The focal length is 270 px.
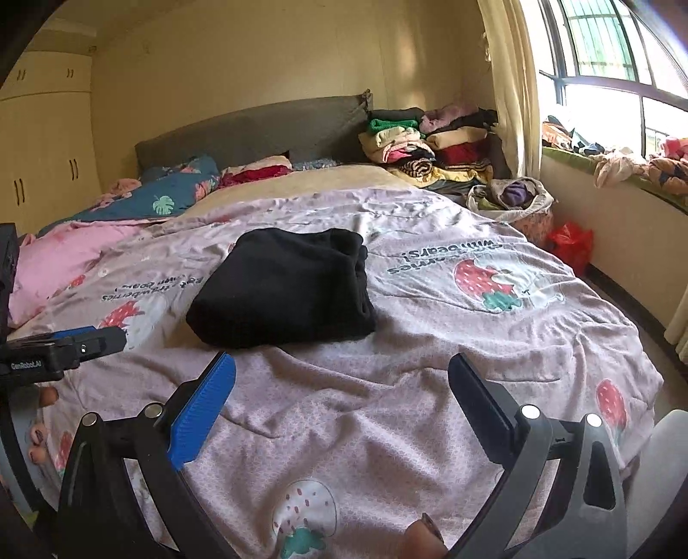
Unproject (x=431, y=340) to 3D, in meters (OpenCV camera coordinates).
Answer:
(0.077, 0.051, 0.216)

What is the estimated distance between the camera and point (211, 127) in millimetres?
1734

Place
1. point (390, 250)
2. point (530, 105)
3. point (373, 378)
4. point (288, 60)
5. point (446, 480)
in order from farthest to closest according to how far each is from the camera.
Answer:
point (288, 60) → point (530, 105) → point (390, 250) → point (373, 378) → point (446, 480)

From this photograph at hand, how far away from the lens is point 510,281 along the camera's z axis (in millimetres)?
314

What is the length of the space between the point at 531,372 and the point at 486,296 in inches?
5.17

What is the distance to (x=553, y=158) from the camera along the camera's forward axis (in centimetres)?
113.0

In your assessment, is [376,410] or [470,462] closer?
[470,462]

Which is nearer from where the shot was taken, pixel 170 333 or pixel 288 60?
pixel 170 333

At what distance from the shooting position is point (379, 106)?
1993 millimetres

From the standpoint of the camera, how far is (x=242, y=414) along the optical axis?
7.18 inches

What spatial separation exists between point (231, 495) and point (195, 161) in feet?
6.542

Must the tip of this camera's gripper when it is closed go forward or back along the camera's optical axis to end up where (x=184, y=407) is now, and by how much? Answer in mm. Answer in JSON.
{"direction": "back", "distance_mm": 63}

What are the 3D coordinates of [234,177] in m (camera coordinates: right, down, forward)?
(-0.746, -0.731, 1.635)

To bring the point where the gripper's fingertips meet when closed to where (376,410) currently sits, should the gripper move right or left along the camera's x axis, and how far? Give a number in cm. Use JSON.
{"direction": "right", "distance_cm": 2.4}

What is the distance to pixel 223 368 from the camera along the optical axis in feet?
0.323

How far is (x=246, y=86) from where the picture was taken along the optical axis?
1.746m

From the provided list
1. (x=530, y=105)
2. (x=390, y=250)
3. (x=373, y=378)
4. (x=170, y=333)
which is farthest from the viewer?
(x=530, y=105)

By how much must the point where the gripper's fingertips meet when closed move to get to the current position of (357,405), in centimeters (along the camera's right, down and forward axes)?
(1.0, 5.7, 5.6)

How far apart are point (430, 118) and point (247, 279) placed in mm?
1858

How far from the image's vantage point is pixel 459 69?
5.888ft

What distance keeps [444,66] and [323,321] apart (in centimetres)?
285.1

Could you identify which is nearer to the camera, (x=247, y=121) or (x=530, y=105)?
(x=530, y=105)

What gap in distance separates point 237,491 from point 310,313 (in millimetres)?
166

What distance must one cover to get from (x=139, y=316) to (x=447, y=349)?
0.426 metres

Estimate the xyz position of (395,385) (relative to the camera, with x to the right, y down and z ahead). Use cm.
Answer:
(4.2, 8.2, 19.5)

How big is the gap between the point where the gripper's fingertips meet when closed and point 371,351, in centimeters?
11.5

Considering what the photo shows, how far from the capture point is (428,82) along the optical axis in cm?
189.2
